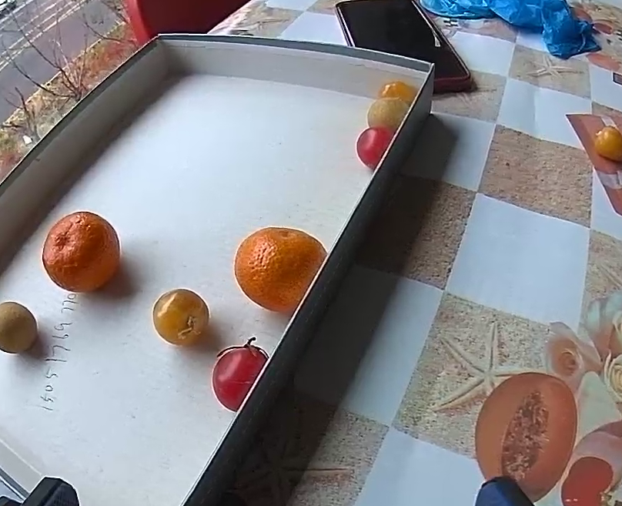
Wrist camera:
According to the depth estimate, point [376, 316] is 19.8 cm from the camera.
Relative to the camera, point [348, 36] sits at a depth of 35.1 cm.
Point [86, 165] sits 29.1 cm from the camera.
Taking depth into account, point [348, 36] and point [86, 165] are 21.9 cm apart.
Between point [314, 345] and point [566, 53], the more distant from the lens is point [566, 53].
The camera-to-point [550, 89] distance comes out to 29.5 cm.
